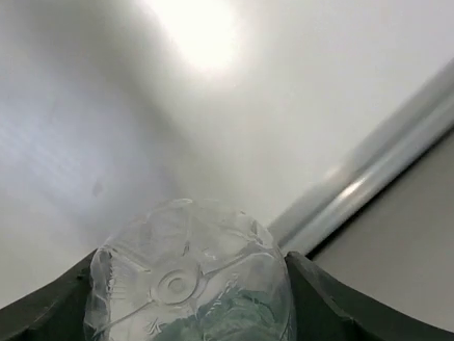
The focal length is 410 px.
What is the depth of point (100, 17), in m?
0.189
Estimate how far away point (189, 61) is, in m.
0.207
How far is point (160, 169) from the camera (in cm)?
23.3
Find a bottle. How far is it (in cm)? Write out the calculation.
Pixel: (190, 318)
Edge pixels: (90, 337), (295, 318)
Size in pixels = sqrt((295 - 90)**2 + (337 - 318)**2) = 206 px
True size ~ 6.2 cm
Depth = focal length * true size / size in pixels = 410 * 6.2 / 206 = 12.3 cm
